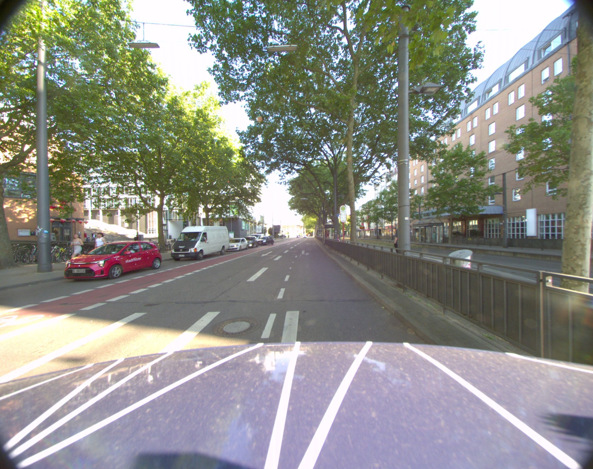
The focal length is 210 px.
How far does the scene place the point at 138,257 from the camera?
31.7ft

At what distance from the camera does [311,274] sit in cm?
890

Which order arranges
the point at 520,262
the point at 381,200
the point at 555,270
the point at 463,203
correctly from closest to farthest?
1. the point at 555,270
2. the point at 520,262
3. the point at 463,203
4. the point at 381,200

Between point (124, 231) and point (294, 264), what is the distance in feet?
209

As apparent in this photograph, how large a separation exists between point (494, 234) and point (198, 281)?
42.7m

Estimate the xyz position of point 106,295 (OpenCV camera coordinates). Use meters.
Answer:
(-5.82, 1.87, 6.50)

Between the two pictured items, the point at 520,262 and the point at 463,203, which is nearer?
the point at 520,262

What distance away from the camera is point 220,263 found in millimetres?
13222

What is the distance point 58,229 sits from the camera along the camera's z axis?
33309mm

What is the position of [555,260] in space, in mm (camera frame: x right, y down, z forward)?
(14001, 1393, 11283)

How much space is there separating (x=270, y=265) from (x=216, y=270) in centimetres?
283

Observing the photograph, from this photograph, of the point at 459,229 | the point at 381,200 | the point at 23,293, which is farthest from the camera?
the point at 381,200

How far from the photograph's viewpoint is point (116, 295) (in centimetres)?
655

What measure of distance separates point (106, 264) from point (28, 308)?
2.72 m

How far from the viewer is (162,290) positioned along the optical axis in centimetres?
696

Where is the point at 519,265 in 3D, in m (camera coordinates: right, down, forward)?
(11.55, 1.59, 10.82)

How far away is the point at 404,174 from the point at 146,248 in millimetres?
11574

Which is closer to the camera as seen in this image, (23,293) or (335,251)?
(23,293)

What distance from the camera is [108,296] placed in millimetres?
6439

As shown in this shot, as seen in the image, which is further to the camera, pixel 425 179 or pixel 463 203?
pixel 425 179

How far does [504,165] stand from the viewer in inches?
1223

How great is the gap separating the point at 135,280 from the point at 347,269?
8.88m

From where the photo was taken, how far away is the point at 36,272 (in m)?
10.2
